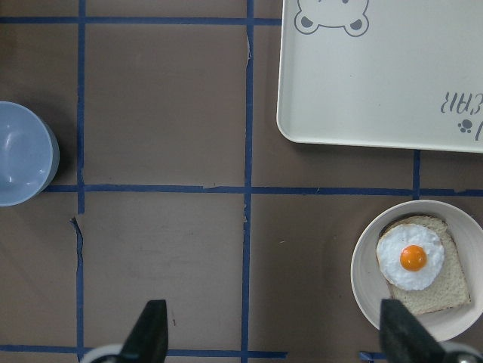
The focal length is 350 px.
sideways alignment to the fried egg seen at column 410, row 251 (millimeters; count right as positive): 210
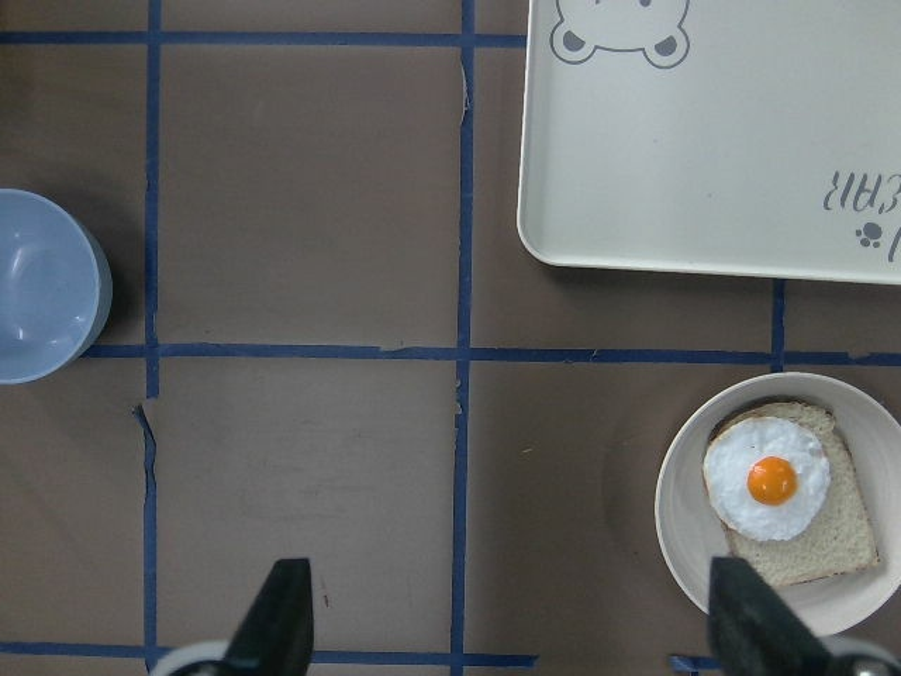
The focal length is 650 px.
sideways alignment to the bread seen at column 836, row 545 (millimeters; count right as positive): 269
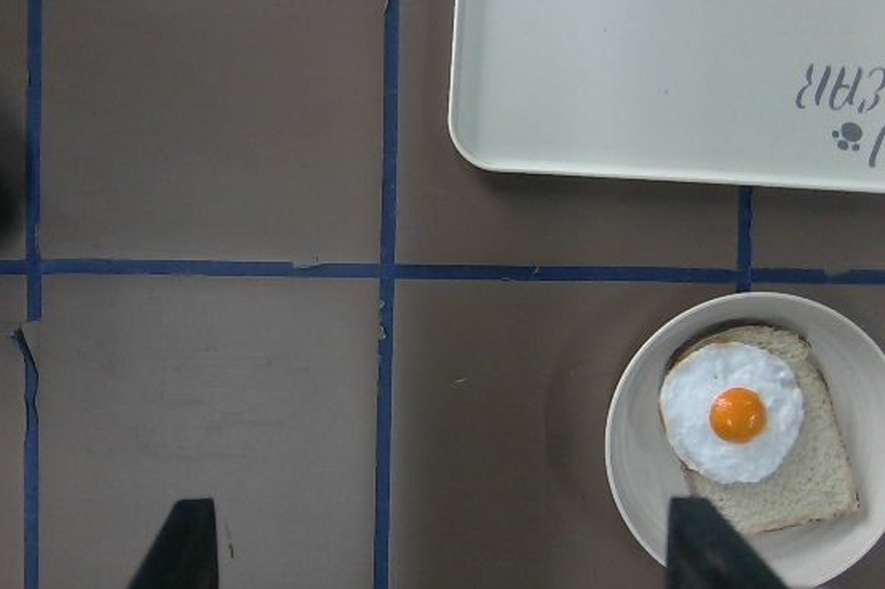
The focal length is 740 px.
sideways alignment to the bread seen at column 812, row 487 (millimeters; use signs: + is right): 269
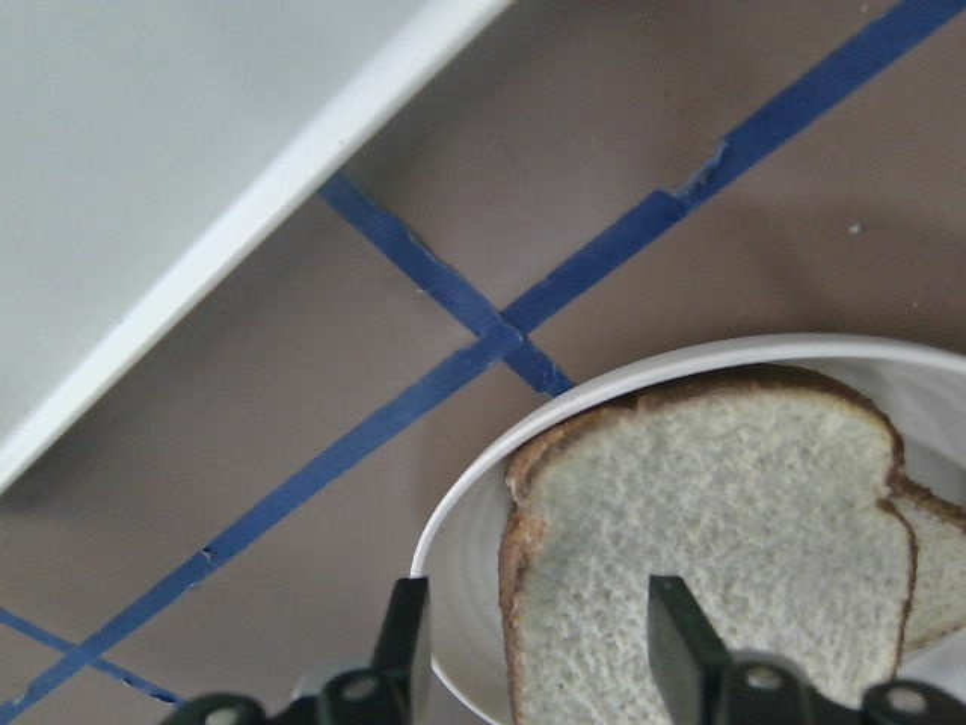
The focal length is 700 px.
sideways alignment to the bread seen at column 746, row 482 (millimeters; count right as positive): 50
